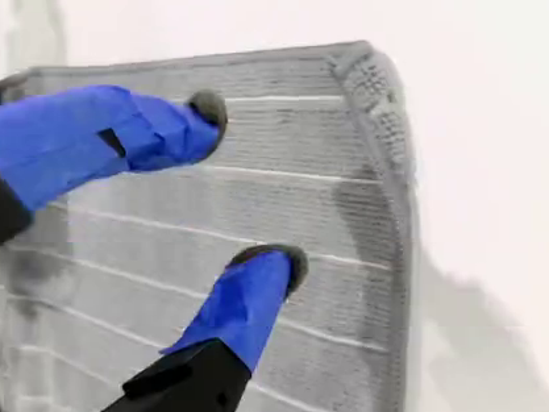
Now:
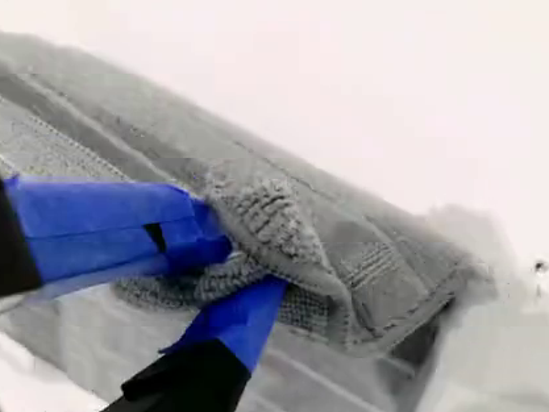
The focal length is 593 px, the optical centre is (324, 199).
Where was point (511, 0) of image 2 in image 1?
out of view
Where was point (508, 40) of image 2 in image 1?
out of view
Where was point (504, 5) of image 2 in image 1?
out of view
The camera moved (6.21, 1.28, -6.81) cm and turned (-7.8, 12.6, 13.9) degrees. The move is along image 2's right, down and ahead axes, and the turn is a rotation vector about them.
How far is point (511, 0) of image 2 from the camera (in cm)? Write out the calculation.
In image 1: out of view, so can't triangulate
Depth ~ 15.9 cm
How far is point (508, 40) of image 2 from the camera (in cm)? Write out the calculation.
In image 1: out of view, so can't triangulate
Depth ~ 16.2 cm
